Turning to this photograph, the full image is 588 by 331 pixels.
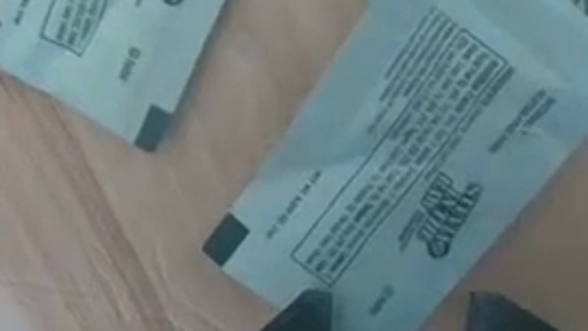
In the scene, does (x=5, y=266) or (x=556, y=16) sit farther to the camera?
(x=5, y=266)

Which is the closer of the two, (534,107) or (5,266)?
(534,107)

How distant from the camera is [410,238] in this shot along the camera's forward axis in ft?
0.343

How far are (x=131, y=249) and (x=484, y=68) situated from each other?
2.39 inches

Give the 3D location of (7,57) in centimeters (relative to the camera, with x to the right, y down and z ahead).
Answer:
(-4.4, -1.6, 11.4)

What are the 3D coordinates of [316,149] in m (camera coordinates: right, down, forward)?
(0.003, -0.002, 0.106)

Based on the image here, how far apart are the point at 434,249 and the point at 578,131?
0.026 metres

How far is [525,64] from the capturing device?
9.8cm

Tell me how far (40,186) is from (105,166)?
12 millimetres

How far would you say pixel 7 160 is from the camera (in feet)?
0.384

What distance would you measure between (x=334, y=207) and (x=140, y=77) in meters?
0.035

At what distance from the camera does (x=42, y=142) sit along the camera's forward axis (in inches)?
4.54

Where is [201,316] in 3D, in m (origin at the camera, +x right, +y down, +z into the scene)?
(-0.015, 0.024, 0.114)

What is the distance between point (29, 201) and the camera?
4.62 inches

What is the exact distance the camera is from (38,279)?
4.70 inches

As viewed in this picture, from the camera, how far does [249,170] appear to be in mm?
109

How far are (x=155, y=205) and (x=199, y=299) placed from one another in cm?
1.6

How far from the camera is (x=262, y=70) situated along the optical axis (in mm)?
106

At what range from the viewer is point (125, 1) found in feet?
0.358
